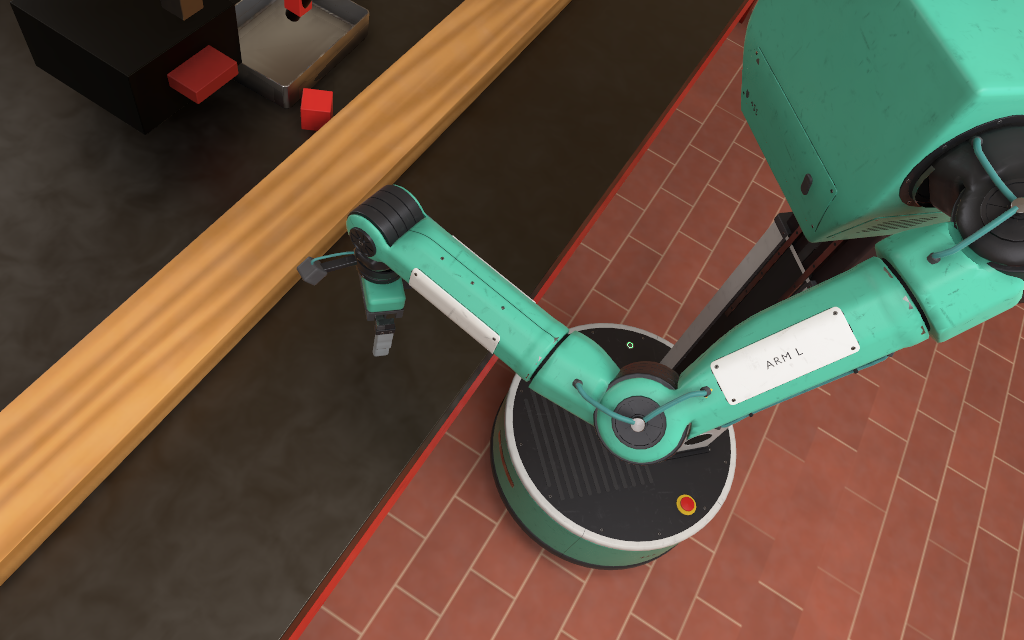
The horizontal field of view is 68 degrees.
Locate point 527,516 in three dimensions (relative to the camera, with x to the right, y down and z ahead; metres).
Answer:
(0.036, 0.461, 1.795)

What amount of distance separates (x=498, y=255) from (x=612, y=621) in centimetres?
105.5

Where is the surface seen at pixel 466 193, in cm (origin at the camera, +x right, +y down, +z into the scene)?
(-7.9, -22.1, 133.4)

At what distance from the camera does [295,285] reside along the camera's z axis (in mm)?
1176

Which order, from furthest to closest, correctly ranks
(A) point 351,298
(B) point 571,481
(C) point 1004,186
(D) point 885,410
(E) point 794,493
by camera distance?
(D) point 885,410 > (E) point 794,493 > (B) point 571,481 > (A) point 351,298 > (C) point 1004,186

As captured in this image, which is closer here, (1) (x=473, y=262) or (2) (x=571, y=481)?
(1) (x=473, y=262)

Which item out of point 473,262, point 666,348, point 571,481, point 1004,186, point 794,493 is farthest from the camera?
point 794,493

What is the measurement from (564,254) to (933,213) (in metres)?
0.639

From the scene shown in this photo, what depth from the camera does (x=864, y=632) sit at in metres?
1.975

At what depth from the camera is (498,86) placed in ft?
4.862

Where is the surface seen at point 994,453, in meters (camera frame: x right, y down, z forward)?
(1.477, 0.409, 2.341)

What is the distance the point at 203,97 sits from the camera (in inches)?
45.94

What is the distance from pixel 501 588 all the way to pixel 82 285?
3.866 ft

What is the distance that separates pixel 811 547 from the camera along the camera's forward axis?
206.3 cm

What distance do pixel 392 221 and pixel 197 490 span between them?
451 mm

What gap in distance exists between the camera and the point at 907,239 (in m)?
0.736

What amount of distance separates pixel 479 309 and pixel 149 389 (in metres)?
0.474

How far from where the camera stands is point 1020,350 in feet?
8.449

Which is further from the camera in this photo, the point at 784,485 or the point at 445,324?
the point at 784,485

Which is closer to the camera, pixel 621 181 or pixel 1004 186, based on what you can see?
pixel 1004 186

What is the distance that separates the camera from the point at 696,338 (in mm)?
1583

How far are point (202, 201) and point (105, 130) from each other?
211 mm

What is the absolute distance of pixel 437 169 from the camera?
1348 mm
